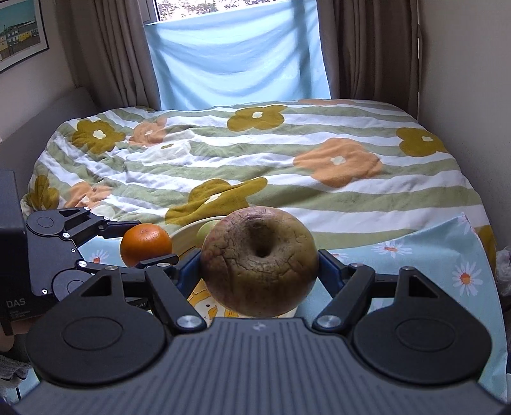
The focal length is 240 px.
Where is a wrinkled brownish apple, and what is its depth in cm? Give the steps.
Position in the image: (259, 255)
Opposite edges: (200, 262), (318, 262)
Apparent size = 318 − 200 = 118 px
Physical size ≈ 6.0 cm
Distance = focal length × physical size / apparent size = 240 × 6.0 / 118 = 12.2 cm
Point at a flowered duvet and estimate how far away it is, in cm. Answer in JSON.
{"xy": [357, 170], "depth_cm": 67.4}
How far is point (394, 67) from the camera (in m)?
1.010
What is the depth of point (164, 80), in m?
1.401
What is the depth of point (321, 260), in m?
0.118
